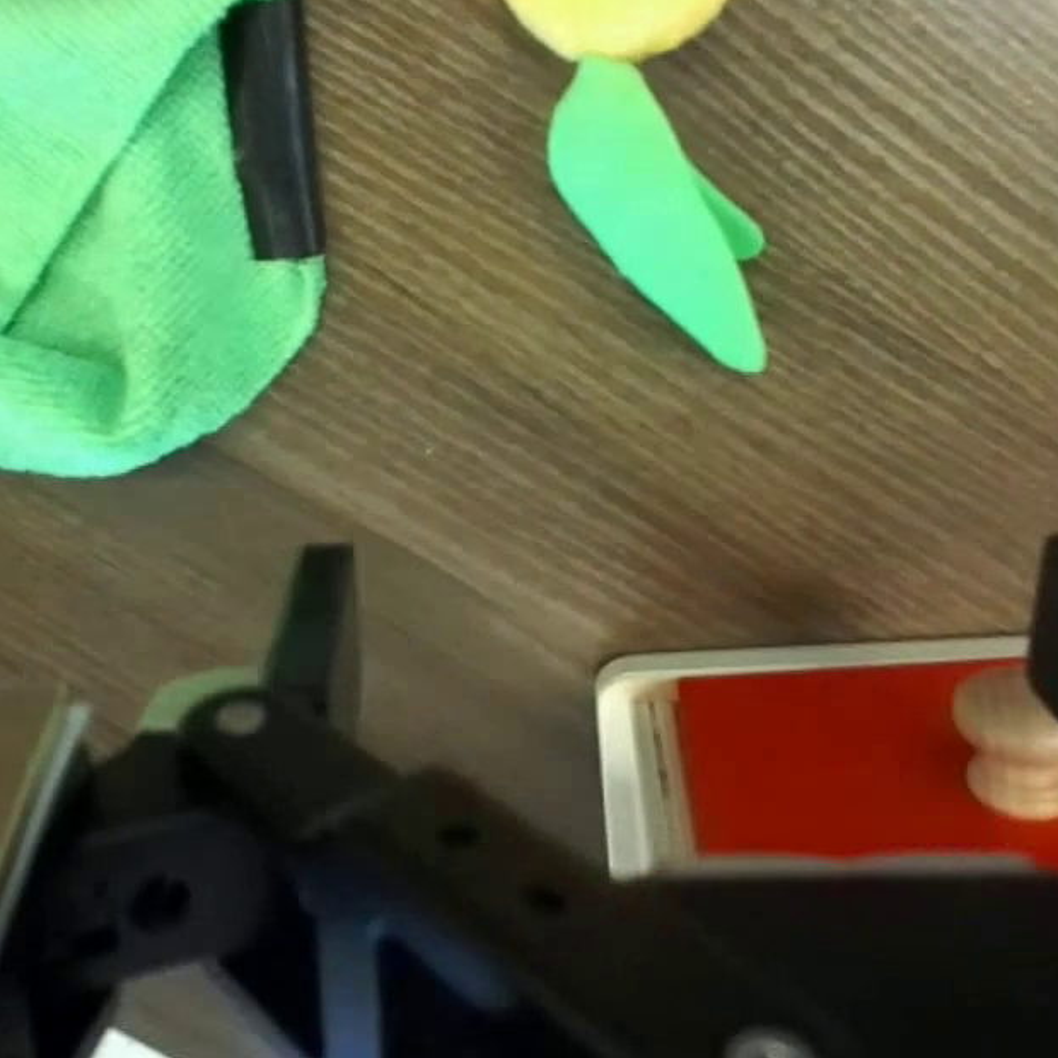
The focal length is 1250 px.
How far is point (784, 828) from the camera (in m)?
0.22
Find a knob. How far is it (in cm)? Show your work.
Location: (1011, 738)
Edge pixels: (1003, 668), (1036, 821)
Span in the image = √((1036 - 1003)² + (821 - 668)²) = 157 px
Real span ≈ 2.7 cm
Depth = focal length · real span / span in the image = 1250 · 2.7 / 157 = 21.5 cm
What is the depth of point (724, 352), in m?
0.23
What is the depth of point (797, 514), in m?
0.27
